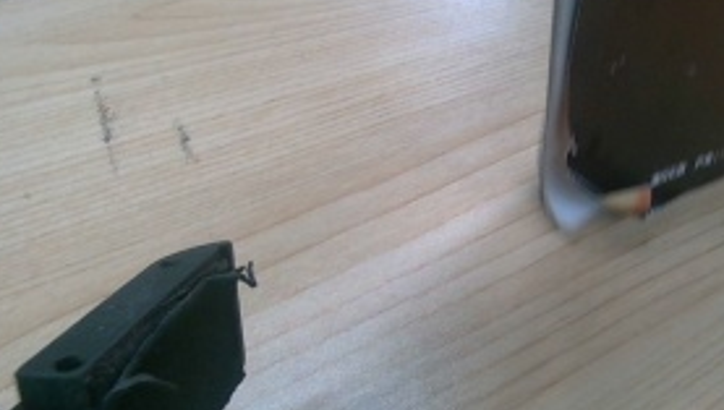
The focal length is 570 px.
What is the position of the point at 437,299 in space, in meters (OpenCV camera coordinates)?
(0.021, 0.025, 0.151)

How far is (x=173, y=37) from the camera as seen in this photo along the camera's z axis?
0.686 feet

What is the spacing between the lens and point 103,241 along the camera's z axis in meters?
0.165

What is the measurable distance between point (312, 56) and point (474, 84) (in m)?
0.057

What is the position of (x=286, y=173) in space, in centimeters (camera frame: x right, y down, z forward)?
(-2.2, -0.9, 17.5)

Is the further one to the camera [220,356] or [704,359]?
[704,359]

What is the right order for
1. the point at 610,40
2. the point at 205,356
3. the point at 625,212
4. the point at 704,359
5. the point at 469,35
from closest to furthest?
the point at 205,356
the point at 610,40
the point at 704,359
the point at 625,212
the point at 469,35

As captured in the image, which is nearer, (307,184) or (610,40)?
(610,40)

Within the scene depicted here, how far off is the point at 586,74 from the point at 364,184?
0.242 feet

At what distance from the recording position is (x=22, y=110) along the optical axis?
19.3cm

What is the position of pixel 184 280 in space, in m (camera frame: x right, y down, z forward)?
(-0.024, 0.010, 0.081)

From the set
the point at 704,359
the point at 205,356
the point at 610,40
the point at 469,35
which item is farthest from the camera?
the point at 469,35

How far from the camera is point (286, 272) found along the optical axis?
0.157 metres

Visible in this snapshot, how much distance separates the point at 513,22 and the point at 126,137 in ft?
0.453

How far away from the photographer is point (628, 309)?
147mm

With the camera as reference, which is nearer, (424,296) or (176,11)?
(424,296)

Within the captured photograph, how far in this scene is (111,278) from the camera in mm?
159

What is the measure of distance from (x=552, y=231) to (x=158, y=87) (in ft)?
0.442

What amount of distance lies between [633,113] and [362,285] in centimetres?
8.1

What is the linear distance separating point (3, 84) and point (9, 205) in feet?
0.162

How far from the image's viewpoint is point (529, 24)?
0.207 m

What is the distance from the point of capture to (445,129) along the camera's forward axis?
182 millimetres

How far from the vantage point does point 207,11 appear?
216mm
